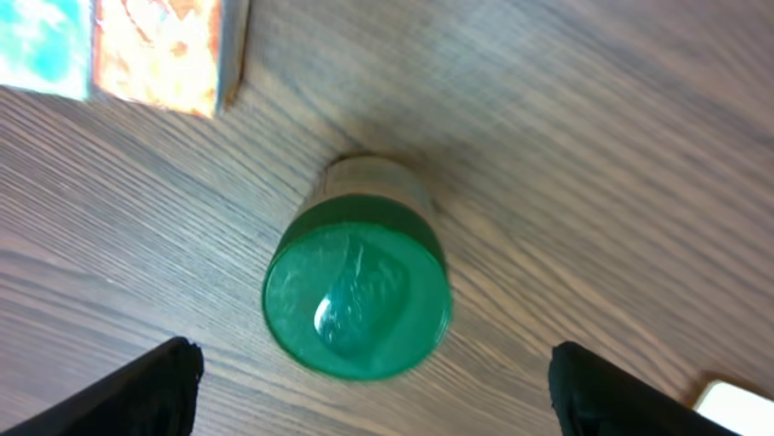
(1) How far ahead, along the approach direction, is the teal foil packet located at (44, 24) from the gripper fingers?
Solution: The remaining forward travel before the fingers are even with the teal foil packet located at (44, 24) is 94 millimetres.
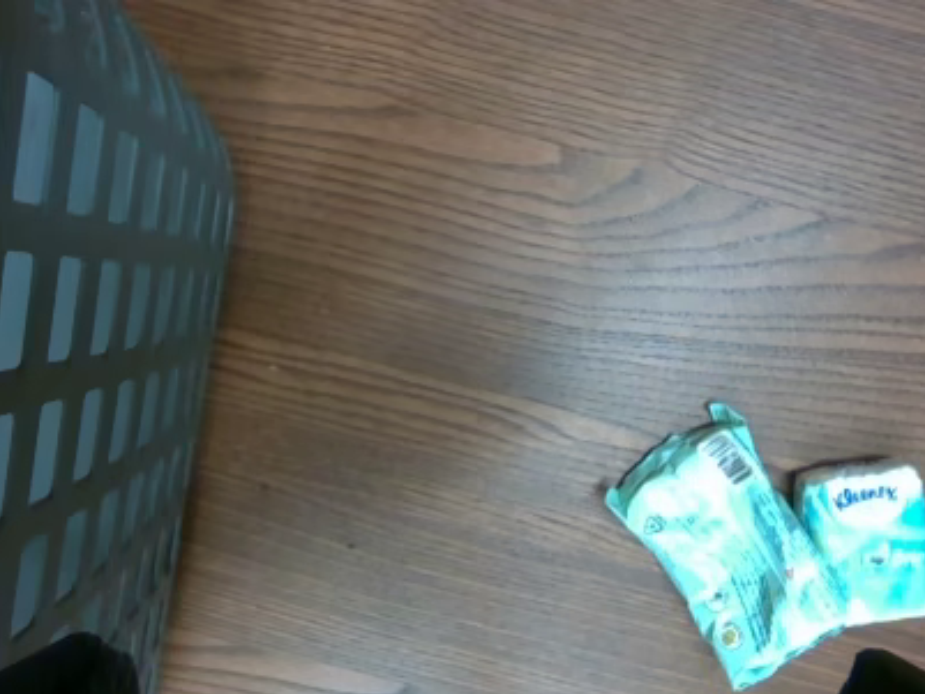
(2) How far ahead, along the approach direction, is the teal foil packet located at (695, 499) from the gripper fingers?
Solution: The remaining forward travel before the fingers are even with the teal foil packet located at (695, 499) is 233 millimetres.
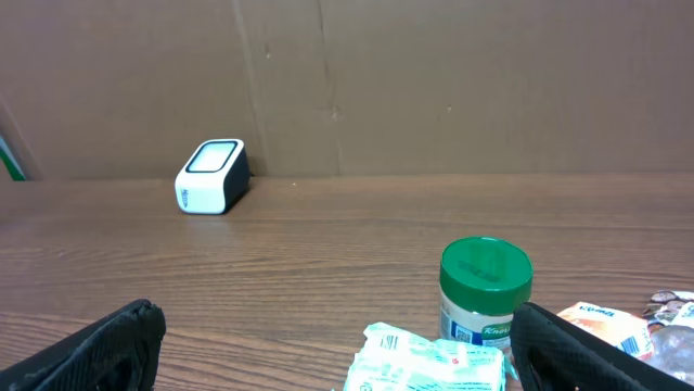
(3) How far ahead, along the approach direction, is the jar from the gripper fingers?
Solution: The remaining forward travel before the fingers are even with the jar is 127 millimetres.
